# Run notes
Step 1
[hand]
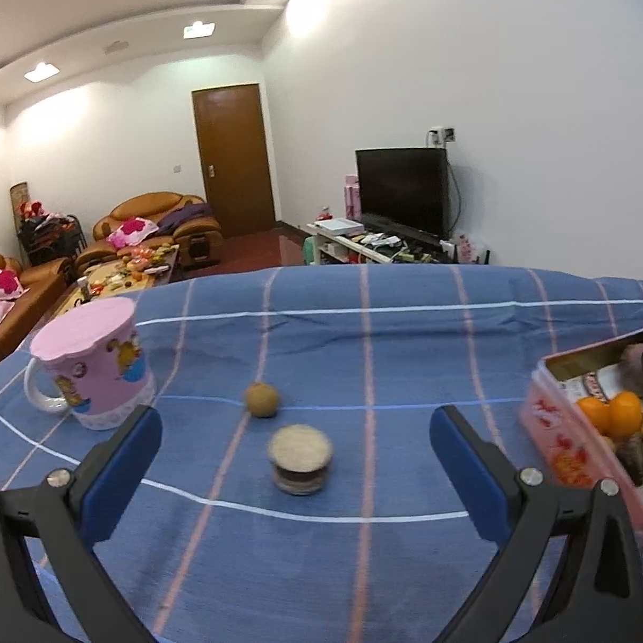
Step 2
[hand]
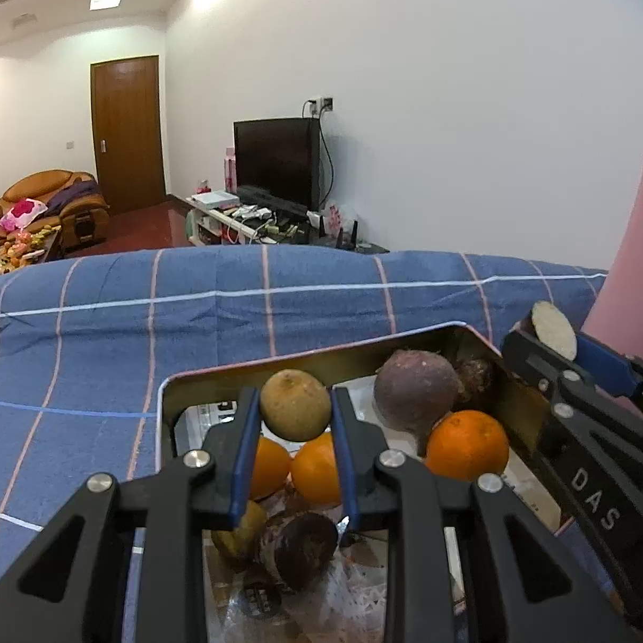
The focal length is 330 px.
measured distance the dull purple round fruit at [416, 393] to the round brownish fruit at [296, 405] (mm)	83
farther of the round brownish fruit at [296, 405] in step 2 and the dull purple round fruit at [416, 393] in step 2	dull purple round fruit
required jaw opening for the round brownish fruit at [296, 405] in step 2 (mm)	24
